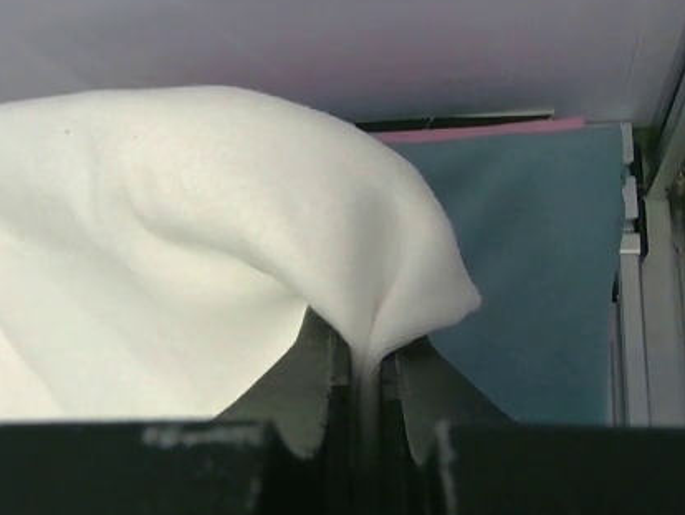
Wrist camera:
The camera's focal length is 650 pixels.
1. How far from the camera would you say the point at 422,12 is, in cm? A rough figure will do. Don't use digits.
Twenty-five centimetres.
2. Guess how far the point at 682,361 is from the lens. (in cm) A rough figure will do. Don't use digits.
Thirty centimetres.
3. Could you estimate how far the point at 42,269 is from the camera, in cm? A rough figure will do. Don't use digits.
Eighteen centimetres.
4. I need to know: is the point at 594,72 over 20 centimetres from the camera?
Yes.
